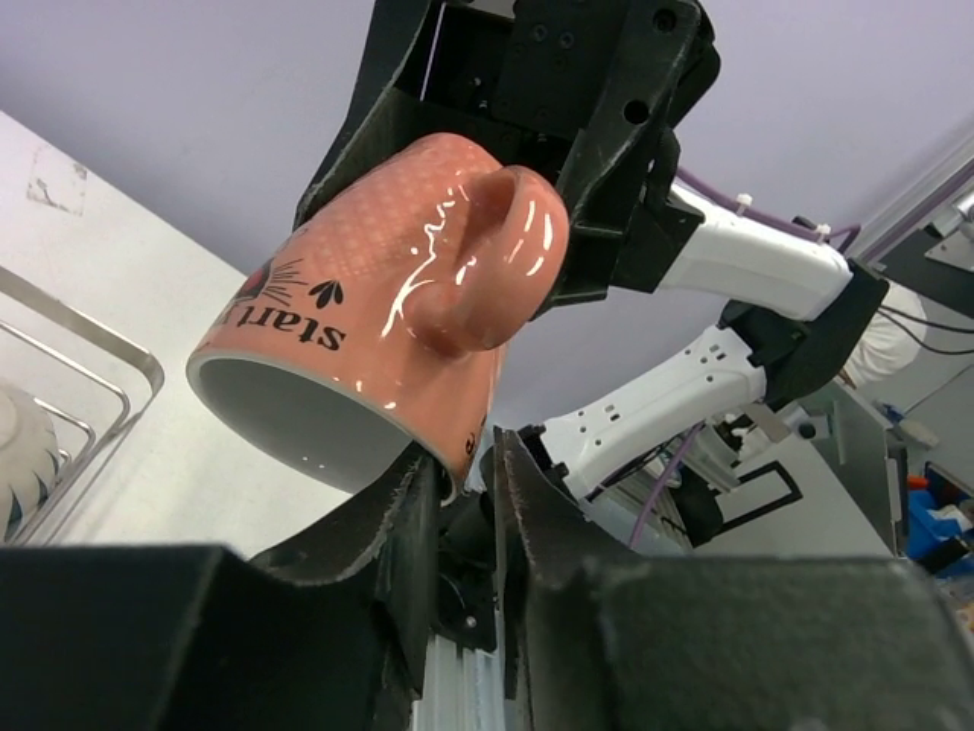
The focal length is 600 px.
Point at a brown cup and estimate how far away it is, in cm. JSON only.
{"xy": [359, 346], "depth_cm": 11.6}
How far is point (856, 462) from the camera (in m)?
0.796
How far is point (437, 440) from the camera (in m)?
0.124
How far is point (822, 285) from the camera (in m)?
0.440
